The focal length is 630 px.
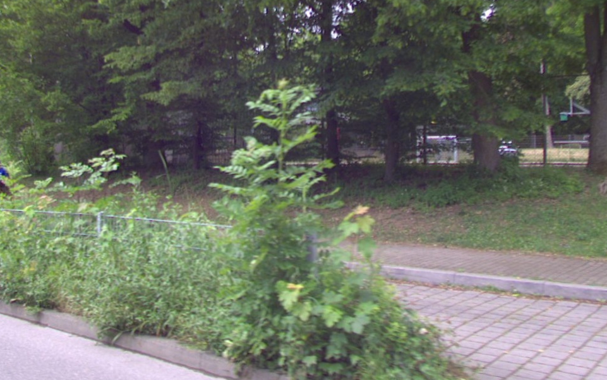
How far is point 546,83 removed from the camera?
1300cm

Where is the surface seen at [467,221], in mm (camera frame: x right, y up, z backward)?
(2783, -516, -11301)

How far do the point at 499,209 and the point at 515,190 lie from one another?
1.06m

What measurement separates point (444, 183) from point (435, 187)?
5.29 feet

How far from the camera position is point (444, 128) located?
40.9 feet

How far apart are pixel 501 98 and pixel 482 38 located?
1.78 meters

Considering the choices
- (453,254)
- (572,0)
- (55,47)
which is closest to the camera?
(453,254)

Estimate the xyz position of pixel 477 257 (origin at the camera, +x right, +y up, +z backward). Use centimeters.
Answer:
(237, -89, -910)

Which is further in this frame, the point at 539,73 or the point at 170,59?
the point at 170,59

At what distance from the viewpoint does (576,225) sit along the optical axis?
1076cm

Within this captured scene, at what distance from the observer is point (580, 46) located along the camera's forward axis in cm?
1189

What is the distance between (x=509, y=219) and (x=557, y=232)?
960 mm

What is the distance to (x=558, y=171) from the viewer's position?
525 inches

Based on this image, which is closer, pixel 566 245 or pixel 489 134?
pixel 566 245

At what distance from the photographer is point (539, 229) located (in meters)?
10.8

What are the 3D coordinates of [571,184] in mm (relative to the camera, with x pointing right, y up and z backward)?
(5067, 119, -12758)

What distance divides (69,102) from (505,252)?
427 inches

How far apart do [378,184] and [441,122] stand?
192 centimetres

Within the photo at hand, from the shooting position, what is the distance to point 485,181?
1326cm

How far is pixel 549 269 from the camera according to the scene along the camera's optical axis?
7.95 metres

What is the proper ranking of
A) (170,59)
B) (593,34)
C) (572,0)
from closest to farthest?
(572,0) → (593,34) → (170,59)

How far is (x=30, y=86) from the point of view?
591 inches
